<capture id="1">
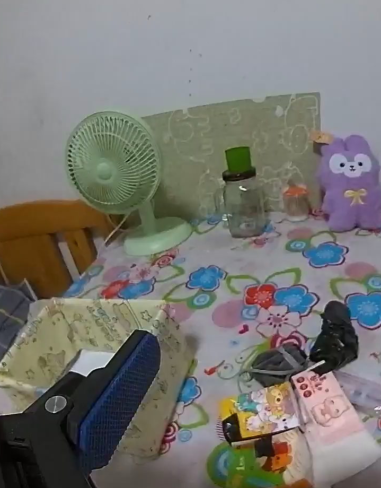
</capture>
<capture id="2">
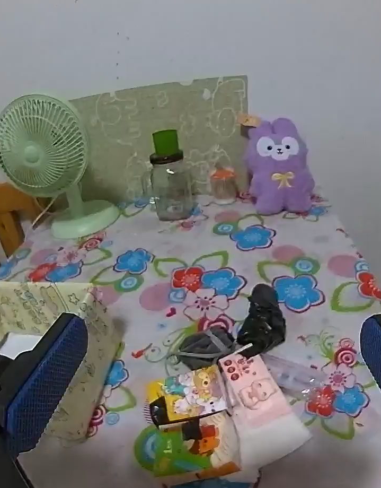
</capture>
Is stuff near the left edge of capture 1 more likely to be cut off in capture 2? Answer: Yes
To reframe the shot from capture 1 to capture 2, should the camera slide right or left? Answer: Right
